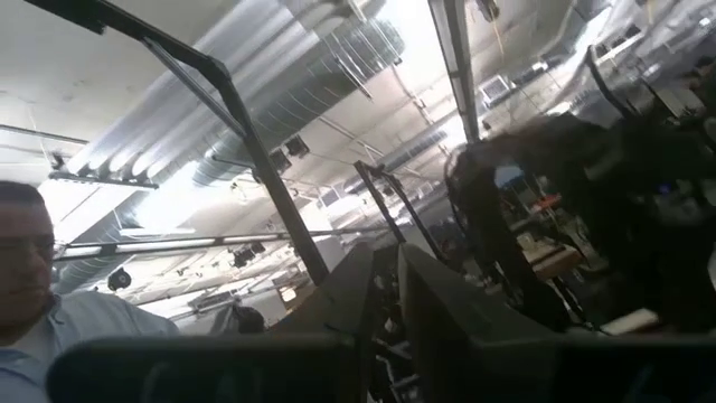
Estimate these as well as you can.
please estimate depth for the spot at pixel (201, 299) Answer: 476.4 cm
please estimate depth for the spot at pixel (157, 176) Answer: 296.9 cm
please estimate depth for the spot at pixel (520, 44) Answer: 360.7 cm
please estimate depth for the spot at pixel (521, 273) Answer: 68.9 cm
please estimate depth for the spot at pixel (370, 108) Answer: 345.9 cm
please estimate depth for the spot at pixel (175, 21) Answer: 204.2 cm
